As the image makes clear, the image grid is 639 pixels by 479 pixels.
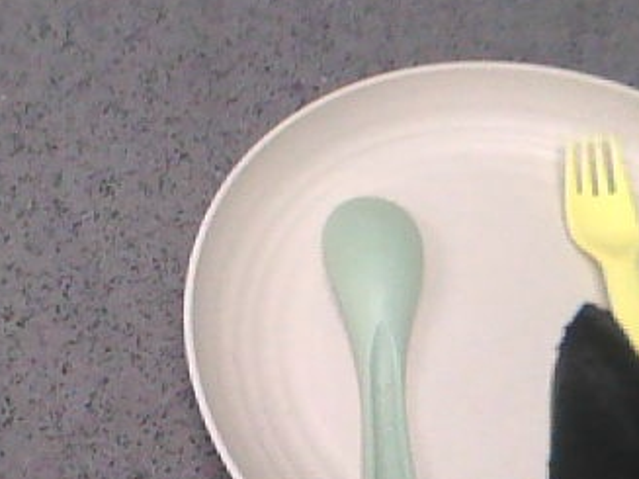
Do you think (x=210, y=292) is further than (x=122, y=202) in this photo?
No

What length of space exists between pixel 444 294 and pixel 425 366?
0.102ft

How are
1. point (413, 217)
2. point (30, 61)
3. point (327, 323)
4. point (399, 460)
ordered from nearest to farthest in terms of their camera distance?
point (399, 460) < point (327, 323) < point (413, 217) < point (30, 61)

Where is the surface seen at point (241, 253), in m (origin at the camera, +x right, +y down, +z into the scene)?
(-0.029, 0.005, 0.351)

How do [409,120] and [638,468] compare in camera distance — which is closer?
[638,468]

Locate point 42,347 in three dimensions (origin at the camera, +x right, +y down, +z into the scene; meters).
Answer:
(-0.101, 0.039, 0.342)

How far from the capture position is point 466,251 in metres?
0.371

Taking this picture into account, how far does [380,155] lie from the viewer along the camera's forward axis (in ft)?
1.268

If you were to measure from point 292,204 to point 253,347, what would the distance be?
0.203ft

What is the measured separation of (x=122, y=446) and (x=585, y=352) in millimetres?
246

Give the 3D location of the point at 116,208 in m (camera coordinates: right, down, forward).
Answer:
(-0.082, -0.013, 0.379)

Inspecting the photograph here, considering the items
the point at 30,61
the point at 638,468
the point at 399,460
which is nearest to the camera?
the point at 638,468

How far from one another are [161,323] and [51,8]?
0.182 metres

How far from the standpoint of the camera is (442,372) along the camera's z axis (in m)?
0.343

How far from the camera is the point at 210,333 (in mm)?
324

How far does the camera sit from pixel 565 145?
39.2 cm

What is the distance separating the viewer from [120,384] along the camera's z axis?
336mm

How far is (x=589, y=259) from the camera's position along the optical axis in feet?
1.219

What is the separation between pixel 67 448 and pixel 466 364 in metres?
0.141

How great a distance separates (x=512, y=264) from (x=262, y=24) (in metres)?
0.165

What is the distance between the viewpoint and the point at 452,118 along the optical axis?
393 millimetres

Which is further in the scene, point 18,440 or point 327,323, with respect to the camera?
point 327,323

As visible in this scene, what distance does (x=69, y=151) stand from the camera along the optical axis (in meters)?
0.394
